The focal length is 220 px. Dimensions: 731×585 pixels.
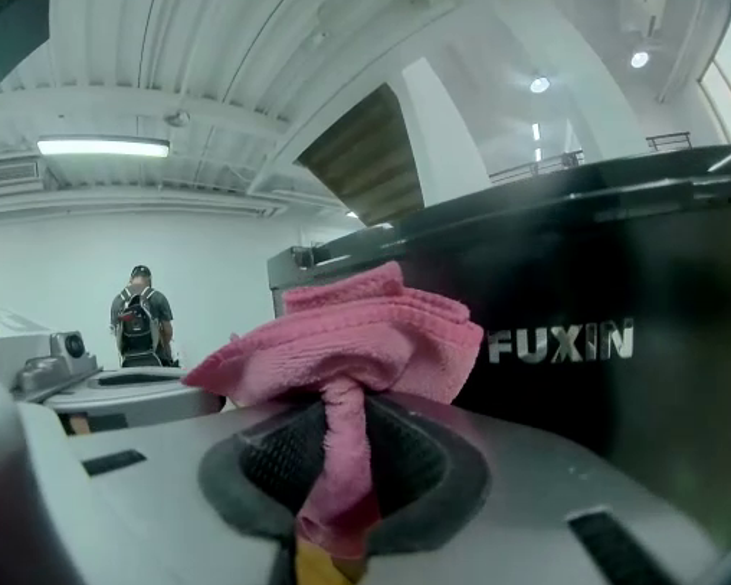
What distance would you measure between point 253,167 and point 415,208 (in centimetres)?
206.1

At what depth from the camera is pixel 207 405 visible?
9.8cm

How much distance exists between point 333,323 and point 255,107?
239.4 centimetres

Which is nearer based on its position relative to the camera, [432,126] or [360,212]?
[432,126]

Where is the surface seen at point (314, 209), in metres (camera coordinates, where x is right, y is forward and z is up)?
(-0.929, 3.766, 1.531)

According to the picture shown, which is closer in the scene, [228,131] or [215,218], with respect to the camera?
[228,131]

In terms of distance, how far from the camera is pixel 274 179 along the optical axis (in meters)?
2.489

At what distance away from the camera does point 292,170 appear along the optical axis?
2.273 metres

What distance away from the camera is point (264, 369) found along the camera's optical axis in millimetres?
90

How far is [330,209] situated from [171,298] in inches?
115.21

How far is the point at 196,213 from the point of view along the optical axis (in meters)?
2.410

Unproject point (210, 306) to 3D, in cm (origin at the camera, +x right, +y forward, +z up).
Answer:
(-212.4, 256.6, -20.5)

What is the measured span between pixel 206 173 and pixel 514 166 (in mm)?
7083

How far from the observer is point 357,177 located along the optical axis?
237.5cm

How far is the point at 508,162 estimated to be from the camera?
16.195 ft

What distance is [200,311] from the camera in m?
2.459

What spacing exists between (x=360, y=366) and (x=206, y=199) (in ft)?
10.319

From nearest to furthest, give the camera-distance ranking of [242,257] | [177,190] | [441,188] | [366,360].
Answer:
[366,360] < [441,188] < [177,190] < [242,257]

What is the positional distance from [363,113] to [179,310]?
3133 mm

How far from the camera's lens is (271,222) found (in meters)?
3.289

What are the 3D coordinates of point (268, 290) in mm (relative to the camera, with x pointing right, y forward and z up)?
(-1538, 3234, 28)

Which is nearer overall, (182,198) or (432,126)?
(432,126)

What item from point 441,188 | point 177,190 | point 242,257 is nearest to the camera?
point 441,188
